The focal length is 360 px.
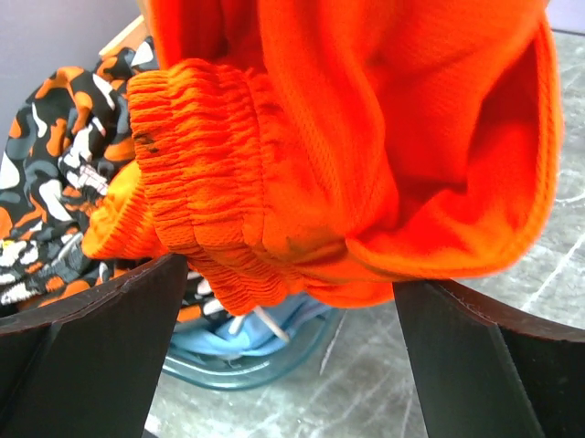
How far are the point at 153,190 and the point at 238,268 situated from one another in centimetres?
4.1

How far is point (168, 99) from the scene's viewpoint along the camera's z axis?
0.12 metres

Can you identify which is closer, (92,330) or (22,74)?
(92,330)

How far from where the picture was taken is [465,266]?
4.07 inches

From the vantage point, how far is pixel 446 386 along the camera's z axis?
95 mm

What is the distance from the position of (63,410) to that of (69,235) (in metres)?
0.30

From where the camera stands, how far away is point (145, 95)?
0.12 meters

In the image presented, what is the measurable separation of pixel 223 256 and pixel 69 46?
619 millimetres

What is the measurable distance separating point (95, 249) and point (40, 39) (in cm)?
44.5

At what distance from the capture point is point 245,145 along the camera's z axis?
4.70 inches

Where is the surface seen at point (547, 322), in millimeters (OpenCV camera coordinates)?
(55, 24, 79)

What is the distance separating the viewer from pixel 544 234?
379 mm

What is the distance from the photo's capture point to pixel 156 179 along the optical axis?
120mm

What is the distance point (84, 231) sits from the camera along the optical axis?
1.053 ft

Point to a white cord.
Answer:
(276,329)

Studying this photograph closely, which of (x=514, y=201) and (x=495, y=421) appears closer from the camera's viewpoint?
(x=495, y=421)

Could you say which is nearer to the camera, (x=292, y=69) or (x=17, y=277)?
(x=292, y=69)

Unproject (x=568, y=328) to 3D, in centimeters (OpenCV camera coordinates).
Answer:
(5.7, 2.4, 7.6)
